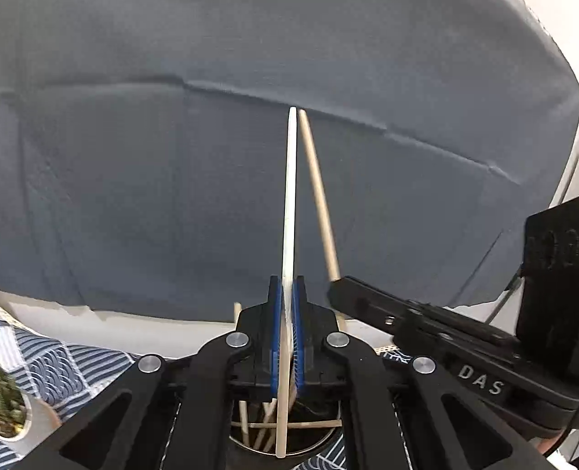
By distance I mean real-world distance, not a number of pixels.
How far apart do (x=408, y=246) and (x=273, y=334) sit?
350 millimetres

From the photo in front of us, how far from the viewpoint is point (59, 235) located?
0.252m

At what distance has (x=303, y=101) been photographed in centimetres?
24.0

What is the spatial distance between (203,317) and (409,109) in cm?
37.7

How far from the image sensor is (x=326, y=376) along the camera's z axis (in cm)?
7.0

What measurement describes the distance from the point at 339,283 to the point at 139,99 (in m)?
0.223

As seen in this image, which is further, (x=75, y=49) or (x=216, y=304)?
(x=216, y=304)

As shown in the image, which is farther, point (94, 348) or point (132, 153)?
point (94, 348)

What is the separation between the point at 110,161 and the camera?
0.742 ft

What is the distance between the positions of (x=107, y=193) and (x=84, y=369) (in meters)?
0.224

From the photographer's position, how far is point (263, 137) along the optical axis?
25.1 centimetres

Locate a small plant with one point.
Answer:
[3, 402]

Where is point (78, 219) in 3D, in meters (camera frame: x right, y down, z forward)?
(-0.236, -0.014, 0.249)

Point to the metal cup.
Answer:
(285,461)

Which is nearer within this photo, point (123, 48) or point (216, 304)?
point (123, 48)

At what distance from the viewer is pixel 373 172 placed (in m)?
0.300

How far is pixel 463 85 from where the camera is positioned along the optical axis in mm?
261

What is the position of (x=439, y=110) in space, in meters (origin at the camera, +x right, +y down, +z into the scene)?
(0.179, -0.143, 0.274)

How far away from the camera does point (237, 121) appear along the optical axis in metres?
0.237
